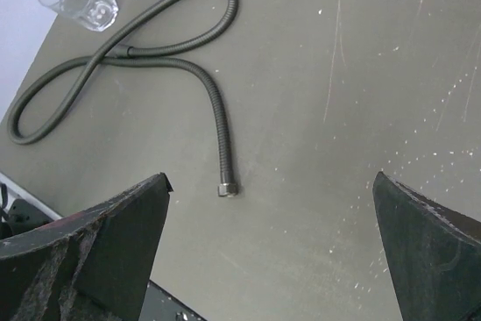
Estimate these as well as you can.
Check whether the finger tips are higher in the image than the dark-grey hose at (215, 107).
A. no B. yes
A
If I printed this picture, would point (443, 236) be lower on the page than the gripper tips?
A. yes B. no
A
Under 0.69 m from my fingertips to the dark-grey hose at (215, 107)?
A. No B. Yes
B
